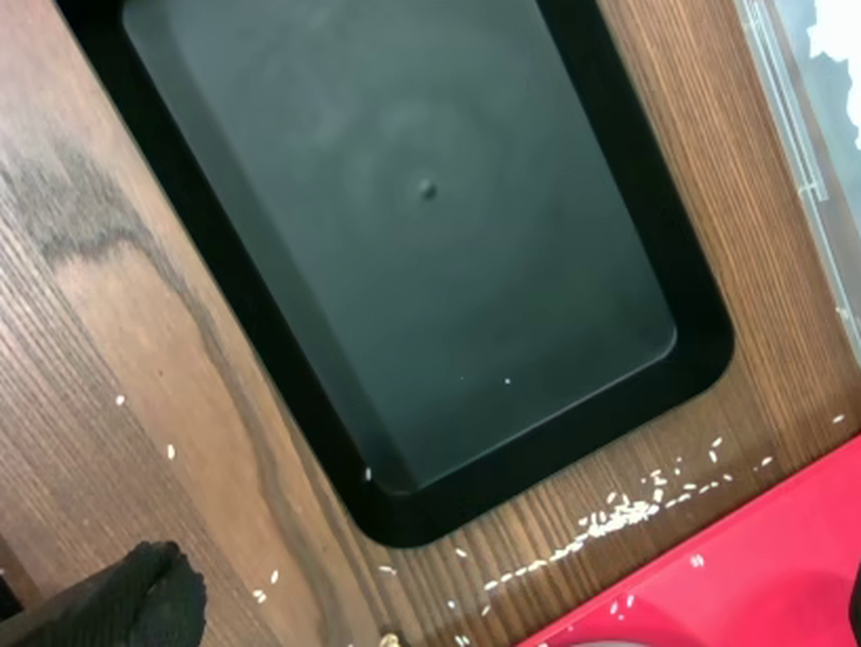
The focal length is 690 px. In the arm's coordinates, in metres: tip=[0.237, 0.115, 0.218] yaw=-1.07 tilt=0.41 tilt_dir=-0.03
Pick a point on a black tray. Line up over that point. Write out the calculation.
Black tray: pixel (379, 102)
Where the gripper would land: (421, 357)
Gap right in the picture: about -0.018 m
Gap up in the picture: about 0.115 m
Picture right, in the arm's axes = (cos(yaw), sin(yaw)) = (cos(-1.07), sin(-1.07)) = (0.480, -0.877)
Picture up, in the arm's axes = (-sin(yaw), cos(yaw)) = (0.877, 0.480)
Move = gap right * picture right + gap up * picture up = -0.018 * (0.480, -0.877) + 0.115 * (0.877, 0.480) = (0.092, 0.071) m
Target = tip + move = (0.237, 0.115) + (0.092, 0.071) = (0.329, 0.186) m
Distance to move = sqrt(0.092^2 + 0.071^2) = 0.116 m
Lined up before the move (within 0.02 m)? 0.116 >= 0.02, so no
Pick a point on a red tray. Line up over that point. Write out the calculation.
Red tray: pixel (739, 599)
Where the gripper would land: (421, 357)
Gap right in the picture: about 0.171 m
Gap up in the picture: about -0.138 m
Picture right, in the arm's axes = (cos(yaw), sin(yaw)) = (cos(-1.07), sin(-1.07)) = (0.480, -0.877)
Picture up, in the arm's axes = (-sin(yaw), cos(yaw)) = (0.877, 0.480)
Move = gap right * picture right + gap up * picture up = 0.171 * (0.480, -0.877) + (-0.138) * (0.877, 0.480) = (-0.039, -0.216) m
Target = tip + move = (0.237, 0.115) + (-0.039, -0.216) = (0.198, -0.101) m
Distance to move = sqrt((-0.039)^2 + (-0.216)^2) = 0.219 m
Lined up before the move (within 0.02 m)? 0.219 >= 0.02, so no
